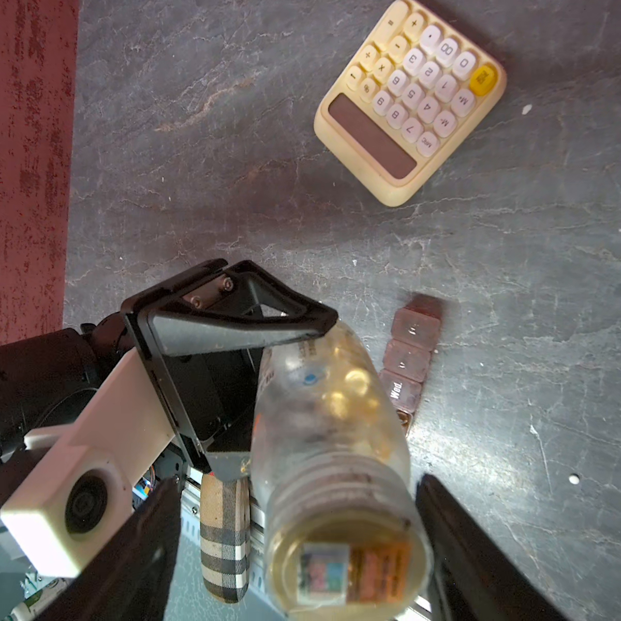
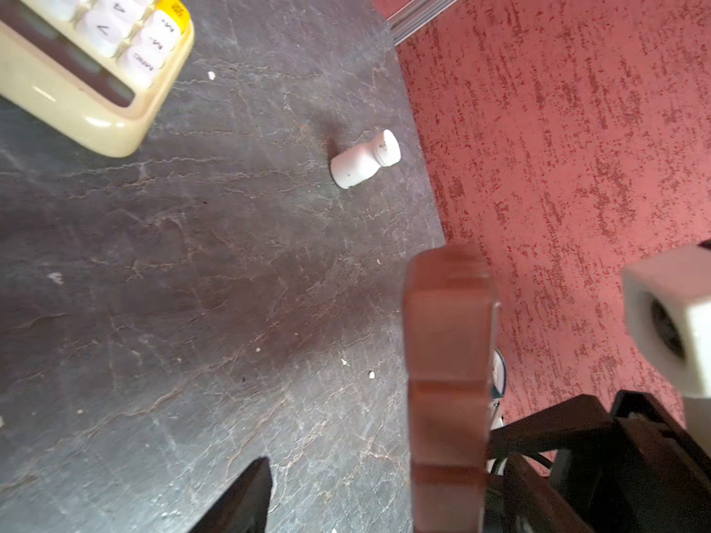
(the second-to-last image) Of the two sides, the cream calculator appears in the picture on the right.
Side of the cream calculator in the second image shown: left.
